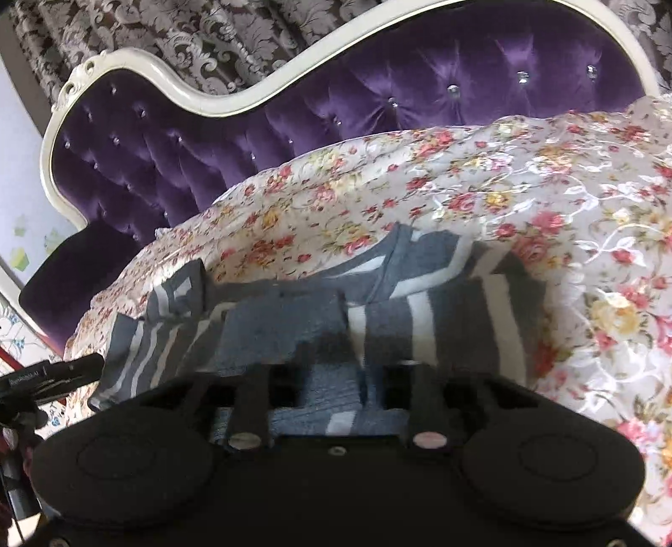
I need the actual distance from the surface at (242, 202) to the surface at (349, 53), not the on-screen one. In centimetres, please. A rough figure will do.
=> About 29 centimetres
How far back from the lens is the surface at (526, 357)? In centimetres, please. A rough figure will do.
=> About 12 centimetres
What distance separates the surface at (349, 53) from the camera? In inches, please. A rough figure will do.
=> About 14 inches
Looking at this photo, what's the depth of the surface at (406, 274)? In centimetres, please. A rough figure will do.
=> About 19 centimetres
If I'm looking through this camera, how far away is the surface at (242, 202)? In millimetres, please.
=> About 501 millimetres
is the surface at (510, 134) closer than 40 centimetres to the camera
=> Yep
